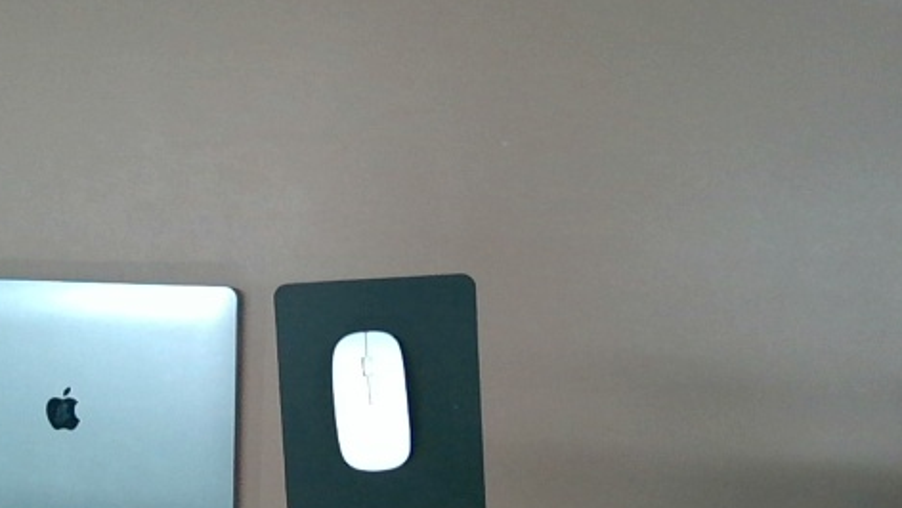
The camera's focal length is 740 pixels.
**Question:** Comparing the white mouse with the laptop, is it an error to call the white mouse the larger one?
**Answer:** Yes.

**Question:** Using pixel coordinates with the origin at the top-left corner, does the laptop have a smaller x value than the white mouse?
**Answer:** Yes.

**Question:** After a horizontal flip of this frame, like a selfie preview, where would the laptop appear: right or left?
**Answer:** Right.

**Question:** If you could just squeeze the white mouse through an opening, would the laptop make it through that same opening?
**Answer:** No.

